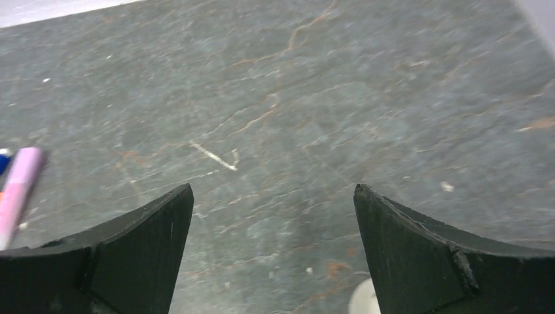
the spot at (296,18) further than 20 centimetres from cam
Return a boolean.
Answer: true
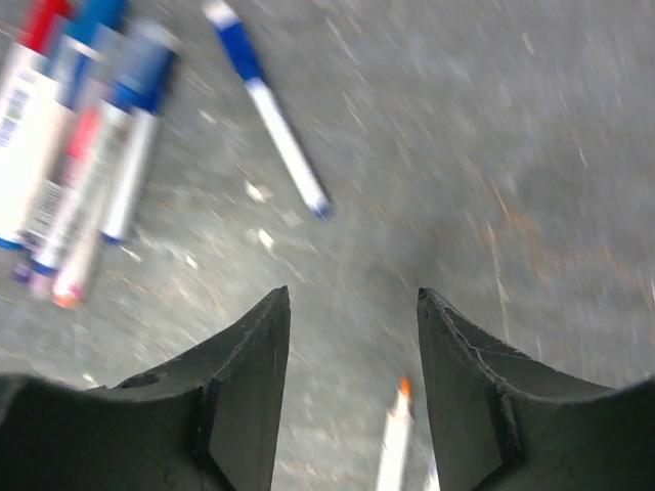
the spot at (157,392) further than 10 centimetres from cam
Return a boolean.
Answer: false
